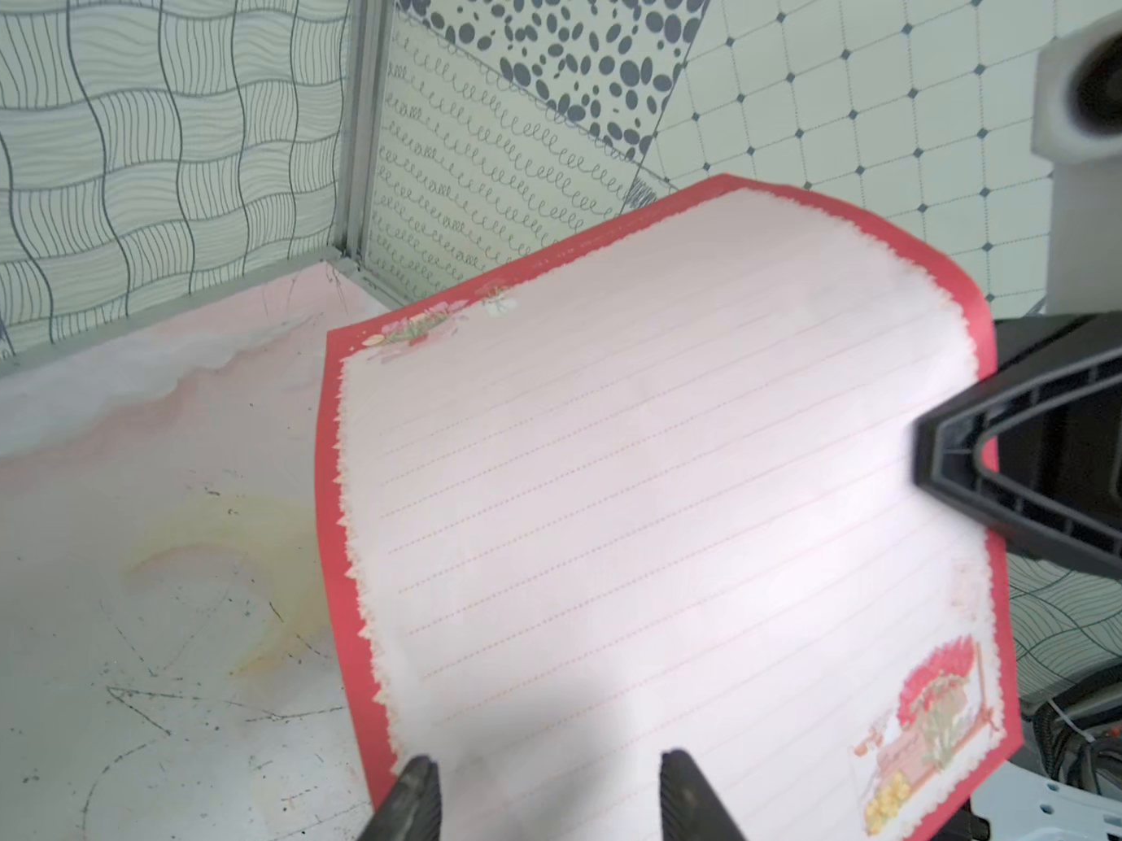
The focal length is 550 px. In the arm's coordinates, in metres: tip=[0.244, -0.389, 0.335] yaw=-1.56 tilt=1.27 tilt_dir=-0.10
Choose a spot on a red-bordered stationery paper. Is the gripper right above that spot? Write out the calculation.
Red-bordered stationery paper: pixel (667, 523)
Where the gripper would land: (512, 824)
Gap right in the image ~ 0.022 m
Gap up in the image ~ 0.047 m
Image right, in the arm's axes = (cos(yaw), sin(yaw)) = (cos(-1.56), sin(-1.56)) = (0.011, -1.000)
Image up, in the arm's axes = (-sin(yaw), cos(yaw)) = (1.000, 0.011)
Move = gap right * image right + gap up * image up = 0.022 * (0.011, -1.000) + 0.047 * (1.000, 0.011) = (0.047, -0.021) m
New position = tip + move = (0.244, -0.389) + (0.047, -0.021) = (0.291, -0.410) m
Length of the move = sqrt(0.047**2 + (-0.021)**2) = 0.051 m
Lined up (within 0.02 m)? 0.051 >= 0.02, so no
